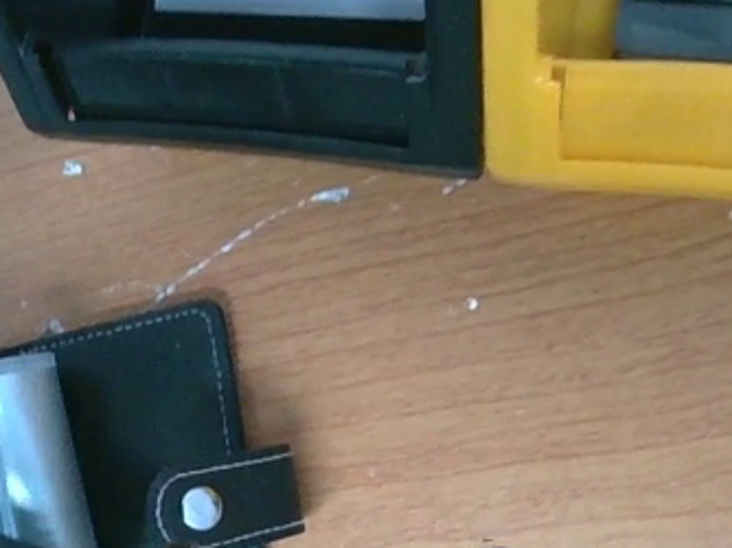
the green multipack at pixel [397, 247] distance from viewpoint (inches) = no green multipack in view
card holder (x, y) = [161, 384]
